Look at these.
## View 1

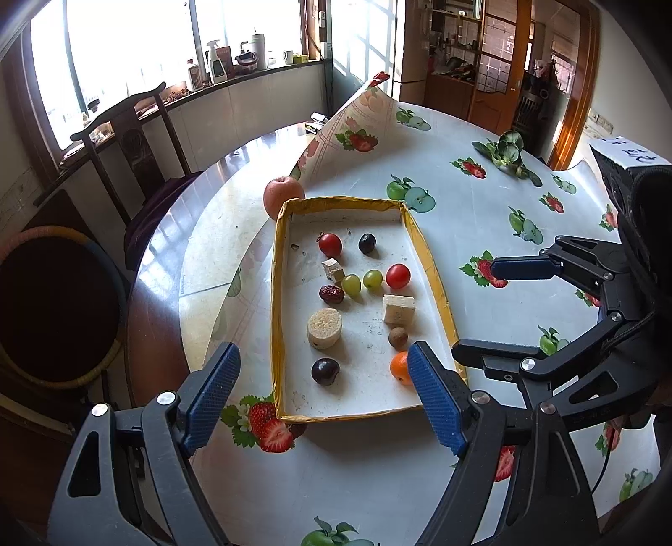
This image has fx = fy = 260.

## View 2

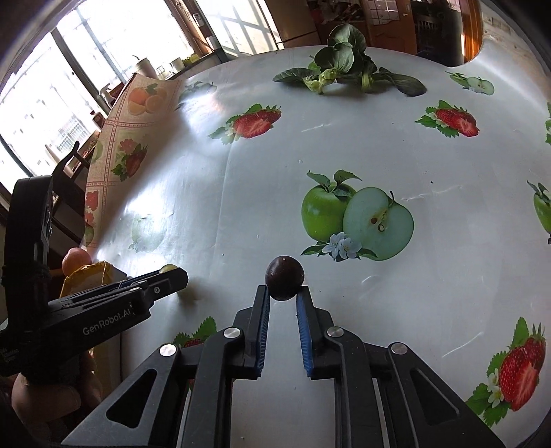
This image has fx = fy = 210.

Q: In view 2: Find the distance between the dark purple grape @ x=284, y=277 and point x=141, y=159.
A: 0.357 m
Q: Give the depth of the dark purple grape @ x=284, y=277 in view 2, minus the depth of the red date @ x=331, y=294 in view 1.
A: -0.184 m
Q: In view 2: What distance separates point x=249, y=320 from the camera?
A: 0.090 m
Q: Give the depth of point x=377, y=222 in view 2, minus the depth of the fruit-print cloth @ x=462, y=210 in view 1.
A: -0.264 m
